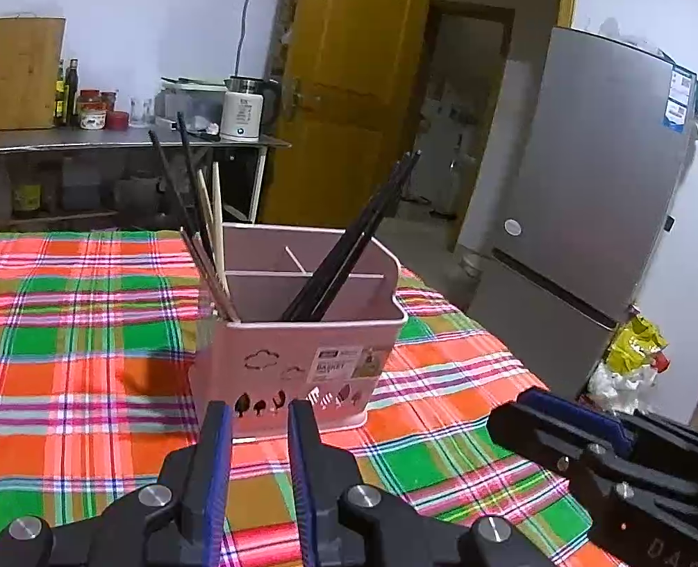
Operator: What's the camera's distance to the plaid tablecloth at (5, 373)?
A: 3.8 inches
B: 6.4 inches
C: 10.6 inches
D: 2.3 inches
Robot: C: 10.6 inches
Operator: Do you think the spot at (578, 89) or the pink plastic caddy at (297, 352) is closer to the camera?
A: the spot at (578, 89)
B: the pink plastic caddy at (297, 352)
Robot: B: the pink plastic caddy at (297, 352)
Operator: how far away is the spot at (568, 96) from the camera in this shot
A: 42.5 inches
B: 93.6 inches
C: 205.8 inches
Robot: A: 42.5 inches
Operator: How far off is the spot at (483, 373) from the spot at (364, 116)?
A: 289.9 inches
B: 68.8 inches
C: 595.1 inches
D: 141.2 inches
Robot: B: 68.8 inches
Operator: In this picture, how far from the camera is the spot at (364, 116)?
A: 41.8 inches
B: 77.6 inches
Robot: B: 77.6 inches
Operator: Say how far the plaid tablecloth at (5, 373) is from the pink plastic caddy at (297, 352).
A: 9.9 inches
B: 21.5 inches
C: 46.5 inches
D: 100.6 inches
Robot: A: 9.9 inches
Operator: How far is it from the spot at (555, 405) over to the spot at (2, 67)?
A: 31.7 inches
B: 68.6 inches
Robot: B: 68.6 inches
